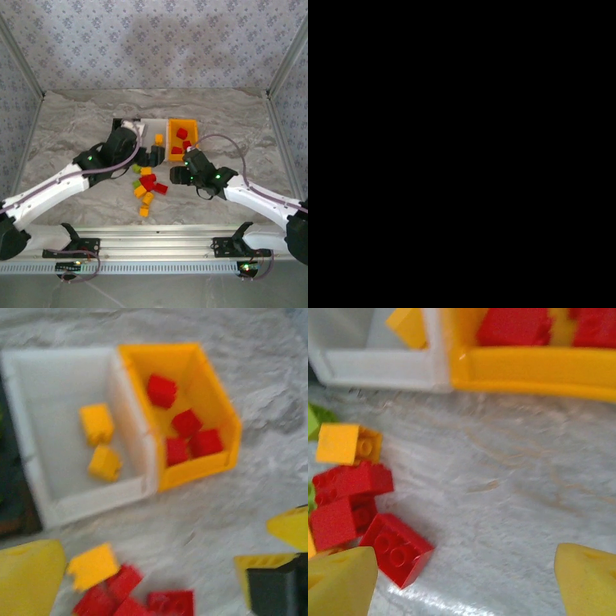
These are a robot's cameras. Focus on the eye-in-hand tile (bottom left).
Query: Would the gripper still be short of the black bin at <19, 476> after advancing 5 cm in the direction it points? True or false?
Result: True.
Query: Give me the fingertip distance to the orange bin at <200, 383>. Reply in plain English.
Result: I'd put it at 31.5 cm.
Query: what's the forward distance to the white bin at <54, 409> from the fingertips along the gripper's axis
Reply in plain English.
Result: About 25.8 cm, forward only.
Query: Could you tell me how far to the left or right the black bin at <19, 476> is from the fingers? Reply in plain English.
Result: Looks like 14.9 cm to the left.
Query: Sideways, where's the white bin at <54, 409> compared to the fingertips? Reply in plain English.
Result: From here, 18.0 cm to the left.
